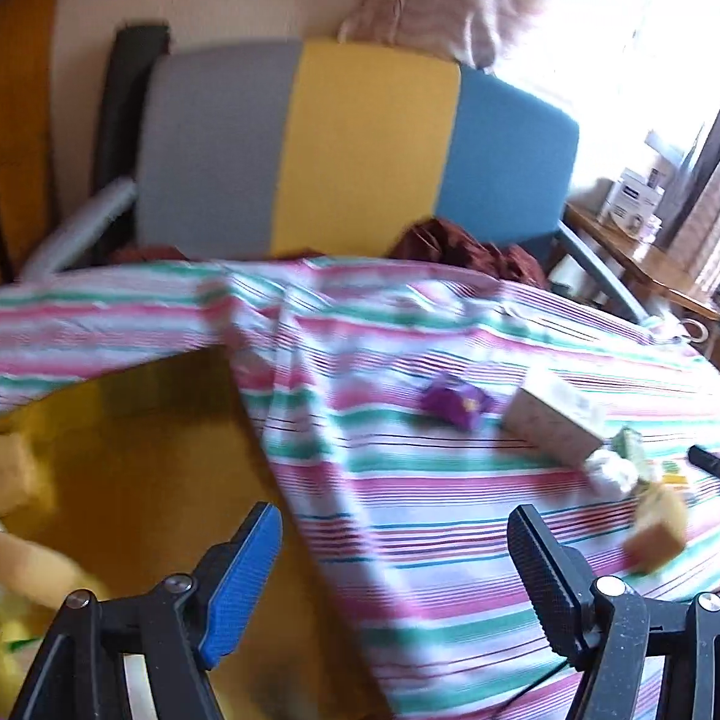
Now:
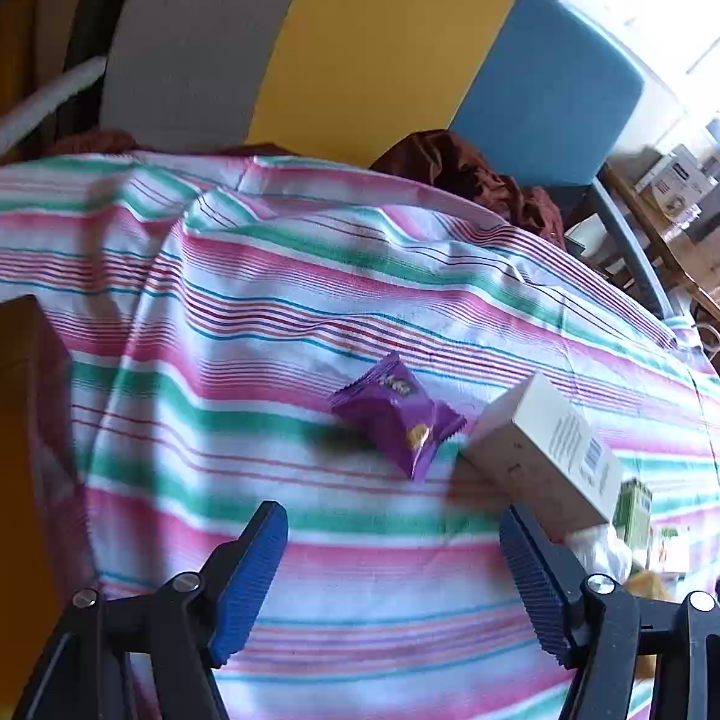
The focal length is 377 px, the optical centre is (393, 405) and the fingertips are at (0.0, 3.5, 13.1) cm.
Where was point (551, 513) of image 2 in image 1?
[567, 449]
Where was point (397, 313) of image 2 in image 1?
[439, 348]
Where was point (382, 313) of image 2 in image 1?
[430, 348]
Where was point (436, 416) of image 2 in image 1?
[479, 396]
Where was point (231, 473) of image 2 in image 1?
[363, 445]
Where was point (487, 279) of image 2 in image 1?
[490, 319]
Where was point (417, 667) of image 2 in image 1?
[500, 552]
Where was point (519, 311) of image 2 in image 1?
[515, 336]
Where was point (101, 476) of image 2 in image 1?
[280, 456]
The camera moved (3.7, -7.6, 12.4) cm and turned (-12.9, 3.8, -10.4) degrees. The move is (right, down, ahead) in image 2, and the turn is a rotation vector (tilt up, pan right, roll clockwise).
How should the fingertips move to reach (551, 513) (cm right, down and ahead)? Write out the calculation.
Match in image 1: (567, 449)
Lens distortion: large, but it mostly cancels out here
Corrected for the turn = (567, 449) rotated by (12.9, -3.8, 10.4) degrees = (533, 392)
Disparity in y = 392 - 513 = -121 px
Pixels from centre = 392 - 405 = -13 px
Depth = (focal length * move down - pixels from centre * move ahead) / disparity = (377 * (-7.6) - (-13) * 12.4) / (-121) = (-2865.2 - (-161.2)) / (-121) = -2704 / (-121) = 22.3 cm
Right of the camera ~ 10.4 cm
Down from the camera ~ 7.1 cm
From the fingertips = (right, down, depth) - fingertips = (10.4, 7.1, 22.3) - (0.0, 3.5, 13.1) = (10.4, 3.6, 9.2) cm
Between the fingers? no
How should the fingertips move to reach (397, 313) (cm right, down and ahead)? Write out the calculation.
Match in image 1: (439, 348)
Lens distortion: small
Corrected for the turn = (439, 348) rotated by (12.9, -3.8, 10.4) degrees = (434, 265)
Disparity in y = 265 - 313 = -48 px
Pixels from centre = 265 - 405 = -140 px
Depth = (focal length * move down - pixels from centre * move ahead) / disparity = (377 * (-7.6) - (-140) * 12.4) / (-48) = (-2865.2 - (-1736)) / (-48) = -1129.2 / (-48) = 23.5 cm
Right of the camera = (x - centre x) * depth / focal length = (397 - 393) * 23.5 / 377 = 0.2 cm
Down from the camera = (y - centre y) * depth / focal length = (313 - 405) * 23.5 / 377 = -5.7 cm
From the fingertips = (right, down, depth) - fingertips = (0.2, -5.7, 23.5) - (0.0, 3.5, 13.1) = (0.2, -9.2, 10.4) cm
Between the fingers? no
